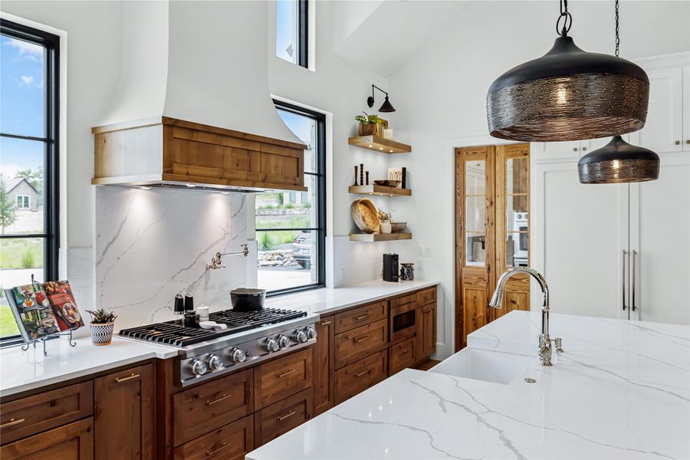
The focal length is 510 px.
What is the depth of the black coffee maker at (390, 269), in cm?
514.5
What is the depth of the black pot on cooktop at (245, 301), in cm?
332.6
